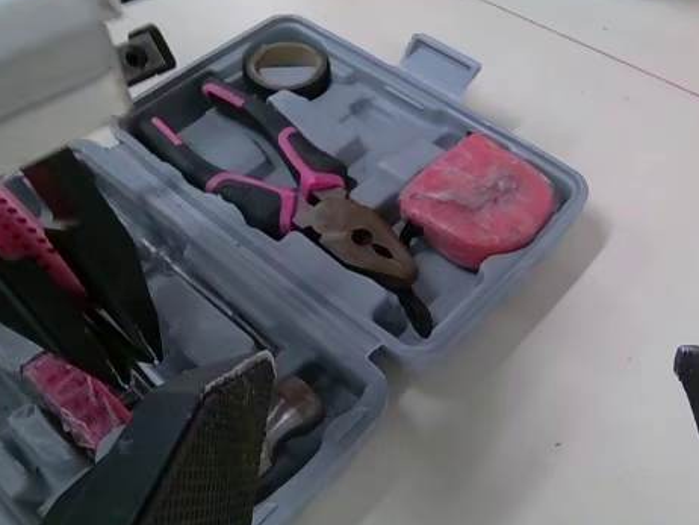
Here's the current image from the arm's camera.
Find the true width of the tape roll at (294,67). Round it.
~4 centimeters
